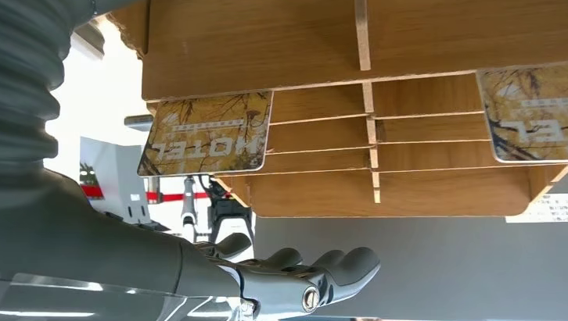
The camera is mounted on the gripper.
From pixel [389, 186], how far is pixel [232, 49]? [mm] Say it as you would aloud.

One hundred fifty-nine millimetres.

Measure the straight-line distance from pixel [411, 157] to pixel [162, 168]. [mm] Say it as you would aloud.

One hundred forty millimetres.

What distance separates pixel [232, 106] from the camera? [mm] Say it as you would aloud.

One hundred fifty millimetres.

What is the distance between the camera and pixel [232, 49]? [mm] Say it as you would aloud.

One hundred fifty-two millimetres.

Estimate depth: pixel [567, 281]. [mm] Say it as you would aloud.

Three hundred twenty-five millimetres.

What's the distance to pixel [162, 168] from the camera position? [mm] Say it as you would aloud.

One hundred forty-three millimetres.

